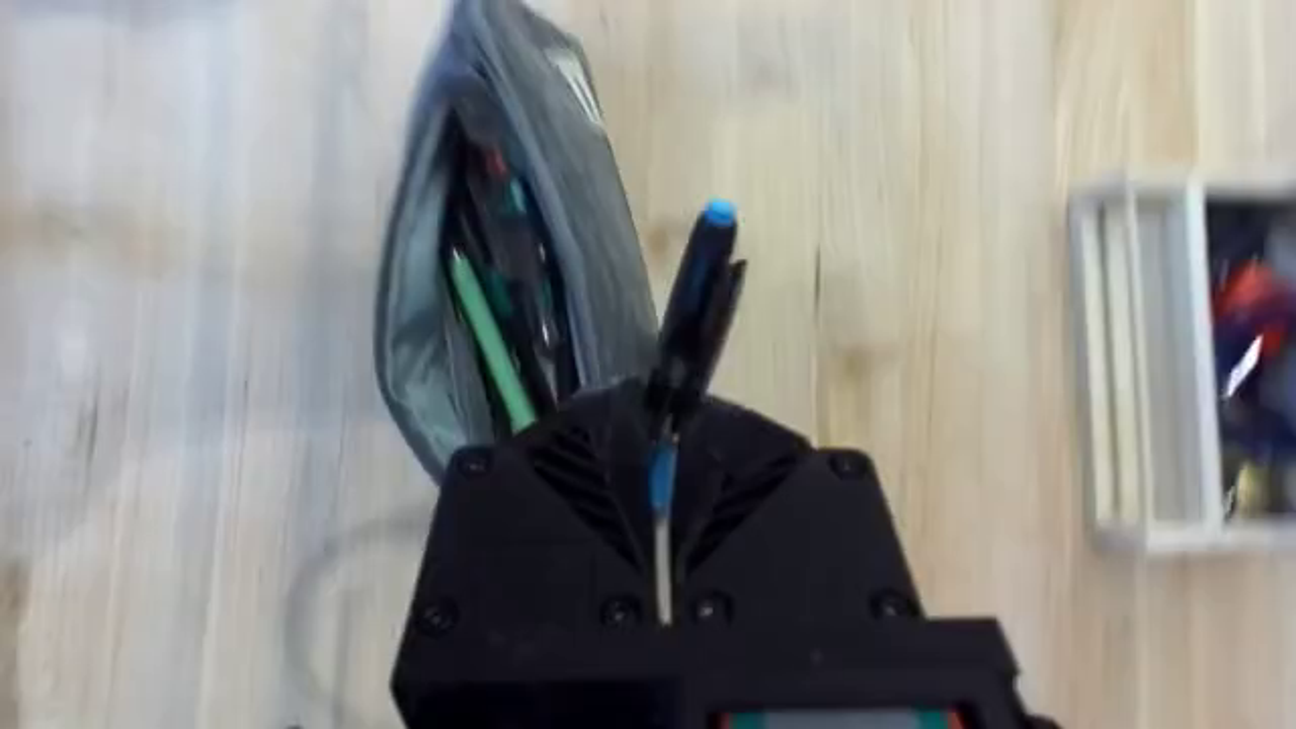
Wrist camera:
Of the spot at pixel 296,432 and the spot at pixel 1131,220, the spot at pixel 296,432 is lower.
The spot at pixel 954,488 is 0.0 cm above the tabletop.
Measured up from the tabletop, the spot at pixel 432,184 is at 8.2 cm.
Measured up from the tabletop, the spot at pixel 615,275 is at 7.4 cm.
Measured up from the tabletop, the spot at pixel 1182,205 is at 4.3 cm.
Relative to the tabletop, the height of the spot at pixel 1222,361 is 2.7 cm.
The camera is 36.2 cm above the tabletop.
